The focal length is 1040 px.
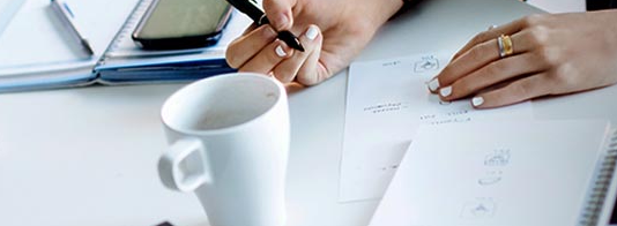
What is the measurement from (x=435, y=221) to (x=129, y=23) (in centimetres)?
51

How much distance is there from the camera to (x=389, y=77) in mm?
1017

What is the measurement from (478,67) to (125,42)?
38 centimetres

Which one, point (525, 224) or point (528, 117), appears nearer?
point (525, 224)

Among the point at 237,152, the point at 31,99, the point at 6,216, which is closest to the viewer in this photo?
the point at 237,152

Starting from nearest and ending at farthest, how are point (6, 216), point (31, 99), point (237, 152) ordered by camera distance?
point (237, 152) → point (6, 216) → point (31, 99)

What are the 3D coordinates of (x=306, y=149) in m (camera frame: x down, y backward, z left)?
(0.03, -0.92, 0.00)

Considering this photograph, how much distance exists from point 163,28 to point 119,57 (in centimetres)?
6

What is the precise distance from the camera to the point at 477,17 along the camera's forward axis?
1.11 metres

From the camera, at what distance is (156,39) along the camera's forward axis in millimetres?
1063

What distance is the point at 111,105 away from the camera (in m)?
1.04

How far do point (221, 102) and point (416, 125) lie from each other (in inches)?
8.2

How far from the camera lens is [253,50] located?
0.99m

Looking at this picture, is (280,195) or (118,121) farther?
(118,121)

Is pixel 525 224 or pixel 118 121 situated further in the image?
pixel 118 121

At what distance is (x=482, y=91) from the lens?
0.95m

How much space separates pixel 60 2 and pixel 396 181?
565 millimetres

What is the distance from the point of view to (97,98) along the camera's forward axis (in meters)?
1.06

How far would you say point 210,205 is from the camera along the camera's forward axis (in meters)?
0.77

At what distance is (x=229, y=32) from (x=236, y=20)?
3 centimetres

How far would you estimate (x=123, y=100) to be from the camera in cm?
105

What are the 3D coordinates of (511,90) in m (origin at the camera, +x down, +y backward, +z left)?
(-0.02, -0.93, -0.18)

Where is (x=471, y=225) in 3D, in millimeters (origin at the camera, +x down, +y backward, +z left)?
(80, -758, -116)
